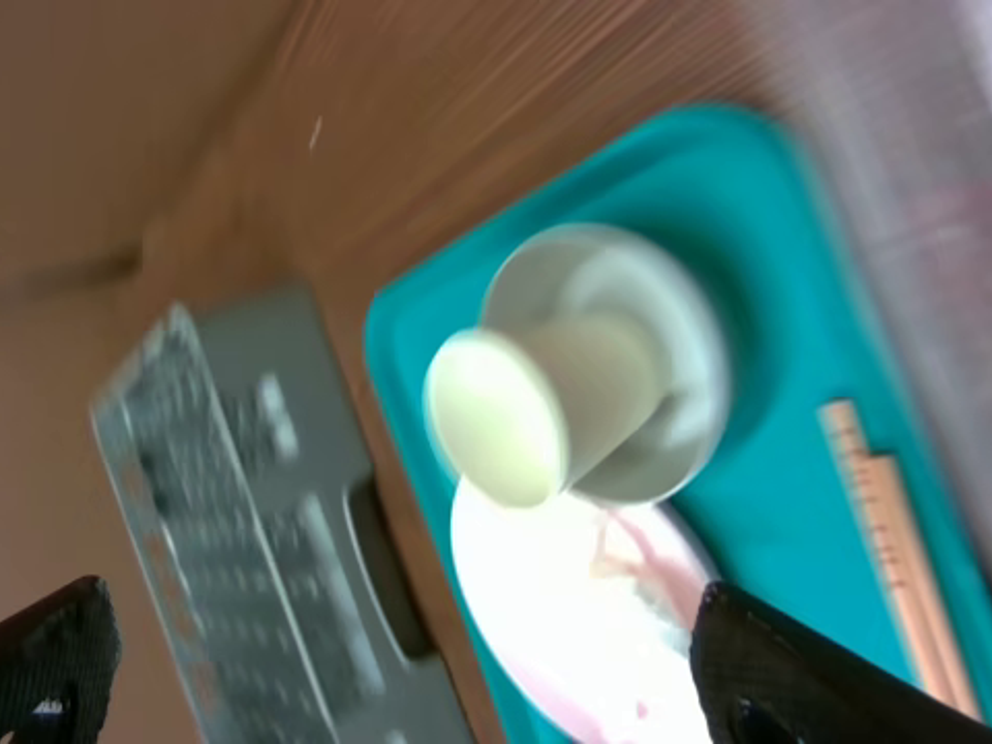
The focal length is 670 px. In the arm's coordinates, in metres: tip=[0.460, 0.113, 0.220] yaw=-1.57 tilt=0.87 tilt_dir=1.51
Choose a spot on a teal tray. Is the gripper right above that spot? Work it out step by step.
Teal tray: at (699, 182)
Spot straight below the gripper: (902, 318)
Gap right in the picture ≈ -0.079 m
Gap up in the picture ≈ 0.038 m
Picture right, in the arm's axes = (cos(yaw), sin(yaw)) = (cos(-1.57), sin(-1.57)) = (0.001, -1.000)
Picture up, in the arm's axes = (-sin(yaw), cos(yaw)) = (1.000, 0.001)
Move = gap right × picture right + gap up × picture up = -0.079 × (0.001, -1.000) + 0.038 × (1.000, 0.001) = (0.038, 0.079) m
Target = tip + move = (0.460, 0.113) + (0.038, 0.079) = (0.498, 0.192) m
Length of the move = √(0.038² + 0.079²) = 0.088 m
Lined up (within 0.02 m)? 0.088 ≥ 0.02, so no
